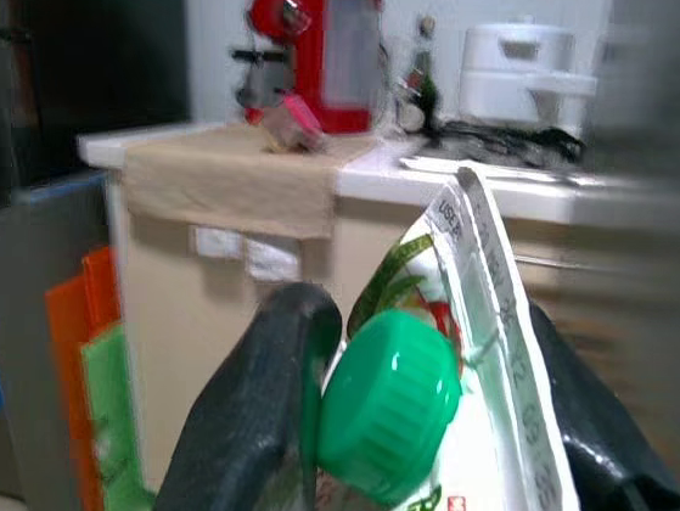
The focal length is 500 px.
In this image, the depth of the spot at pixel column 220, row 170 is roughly sixty-eight centimetres.
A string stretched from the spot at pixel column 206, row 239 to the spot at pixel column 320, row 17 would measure forty-nine centimetres.
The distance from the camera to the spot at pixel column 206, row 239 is seventy centimetres.
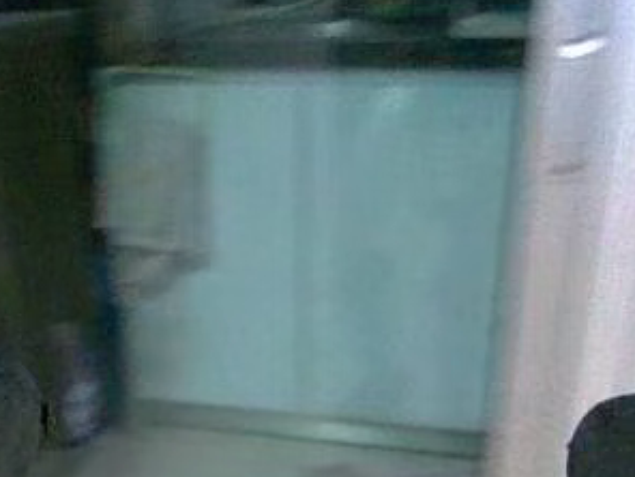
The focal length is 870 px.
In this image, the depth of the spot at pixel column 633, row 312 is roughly fifty-one centimetres.
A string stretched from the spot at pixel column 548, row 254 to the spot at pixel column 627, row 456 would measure forty-four centimetres.
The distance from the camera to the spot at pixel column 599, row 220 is fifty centimetres.
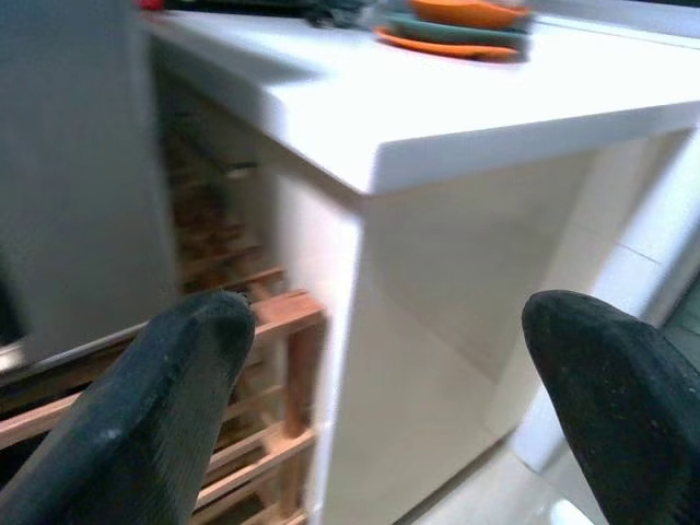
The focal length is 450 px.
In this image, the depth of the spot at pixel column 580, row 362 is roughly eight centimetres.
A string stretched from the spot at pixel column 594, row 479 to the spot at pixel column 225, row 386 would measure seven centimetres.
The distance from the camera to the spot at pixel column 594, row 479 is eight centimetres.
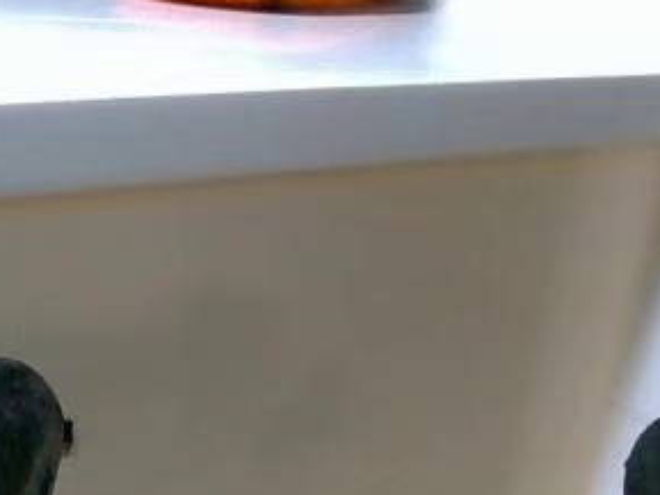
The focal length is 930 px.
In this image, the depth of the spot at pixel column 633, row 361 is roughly fifty-nine centimetres.
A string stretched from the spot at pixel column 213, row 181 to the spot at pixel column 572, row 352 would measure twenty-seven centimetres.
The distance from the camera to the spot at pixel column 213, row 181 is forty centimetres.
